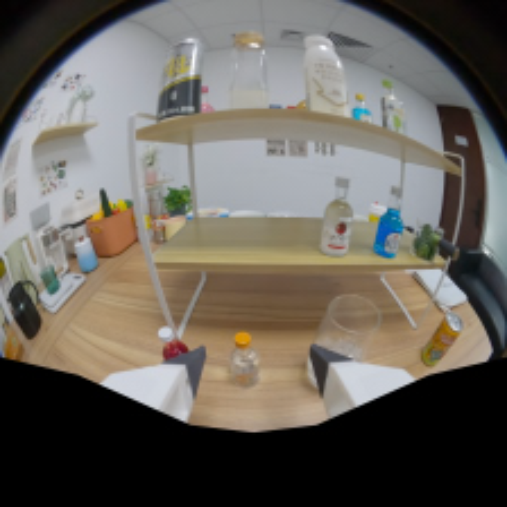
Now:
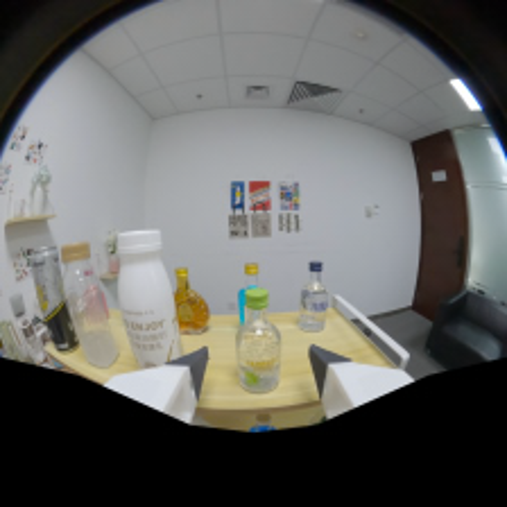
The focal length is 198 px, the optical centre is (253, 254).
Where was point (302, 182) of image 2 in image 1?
hidden
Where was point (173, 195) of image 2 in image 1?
hidden
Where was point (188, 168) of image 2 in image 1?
[225, 93]
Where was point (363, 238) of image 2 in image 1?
[392, 174]
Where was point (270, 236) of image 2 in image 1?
[306, 156]
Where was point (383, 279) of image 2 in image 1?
[408, 218]
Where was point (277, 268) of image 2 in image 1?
[311, 188]
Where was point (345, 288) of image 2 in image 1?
hidden
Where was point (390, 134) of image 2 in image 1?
[417, 93]
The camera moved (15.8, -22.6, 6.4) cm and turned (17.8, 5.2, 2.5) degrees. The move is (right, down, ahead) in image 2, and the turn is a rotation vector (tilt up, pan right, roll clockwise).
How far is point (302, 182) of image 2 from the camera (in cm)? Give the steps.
In image 1: hidden, so can't triangulate
Depth by eye ≈ 189.6 cm
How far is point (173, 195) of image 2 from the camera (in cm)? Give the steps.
In image 1: hidden, so can't triangulate
Depth by eye ≈ 185.1 cm
